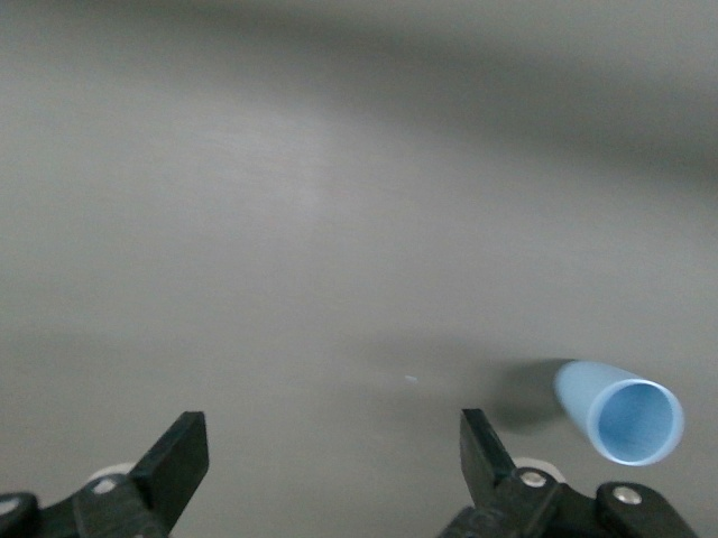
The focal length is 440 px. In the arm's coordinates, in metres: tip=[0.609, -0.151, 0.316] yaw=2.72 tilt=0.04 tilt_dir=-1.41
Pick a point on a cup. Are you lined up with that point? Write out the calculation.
Cup: pixel (644, 430)
Where the gripper would land: (359, 313)
Gap right in the picture: about 0.278 m
Gap up in the picture: about -0.111 m
Picture right, in the arm's axes = (cos(yaw), sin(yaw)) = (cos(2.72), sin(2.72)) = (-0.912, 0.409)
Picture up, in the arm's axes = (-sin(yaw), cos(yaw)) = (-0.409, -0.912)
Move = gap right * picture right + gap up * picture up = 0.278 * (-0.912, 0.409) + (-0.111) * (-0.409, -0.912) = (-0.208, 0.215) m
Target = tip + move = (0.609, -0.151) + (-0.208, 0.215) = (0.401, 0.064) m
Length of the move = sqrt((-0.208)^2 + 0.215^2) = 0.299 m
Lined up (within 0.02 m)? 0.299 >= 0.02, so no
